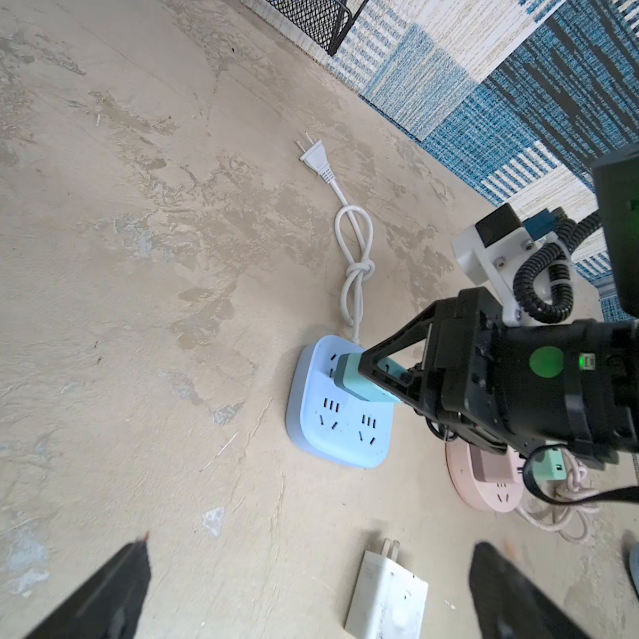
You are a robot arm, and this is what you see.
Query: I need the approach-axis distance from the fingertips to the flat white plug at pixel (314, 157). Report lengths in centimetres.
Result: around 35 centimetres
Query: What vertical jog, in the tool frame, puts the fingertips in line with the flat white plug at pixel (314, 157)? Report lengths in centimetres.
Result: 5 centimetres up
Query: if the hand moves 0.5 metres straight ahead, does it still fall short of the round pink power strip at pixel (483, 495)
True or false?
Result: false
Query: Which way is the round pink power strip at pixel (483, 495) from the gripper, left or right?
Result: right
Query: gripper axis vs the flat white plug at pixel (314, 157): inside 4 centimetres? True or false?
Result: false
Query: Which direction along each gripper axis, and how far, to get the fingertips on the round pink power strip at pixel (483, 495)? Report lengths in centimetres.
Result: 19 centimetres to the right, 27 centimetres down, 21 centimetres forward
